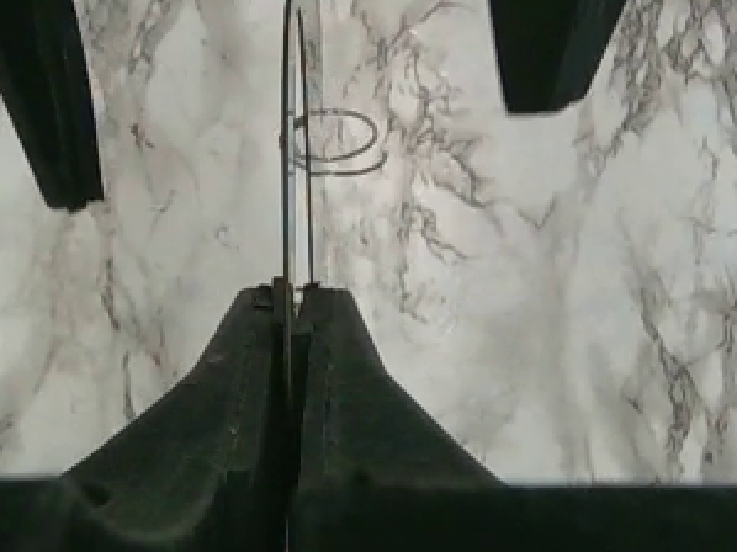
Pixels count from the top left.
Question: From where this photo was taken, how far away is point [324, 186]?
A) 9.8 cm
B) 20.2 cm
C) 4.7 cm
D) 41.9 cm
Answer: D

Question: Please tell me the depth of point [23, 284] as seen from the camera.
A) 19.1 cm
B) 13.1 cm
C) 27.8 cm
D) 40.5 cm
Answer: D

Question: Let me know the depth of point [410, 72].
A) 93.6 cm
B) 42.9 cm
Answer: B

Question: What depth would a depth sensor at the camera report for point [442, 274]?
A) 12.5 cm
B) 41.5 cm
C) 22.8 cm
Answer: B

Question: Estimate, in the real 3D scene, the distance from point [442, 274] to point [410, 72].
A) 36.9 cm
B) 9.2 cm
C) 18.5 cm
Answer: B

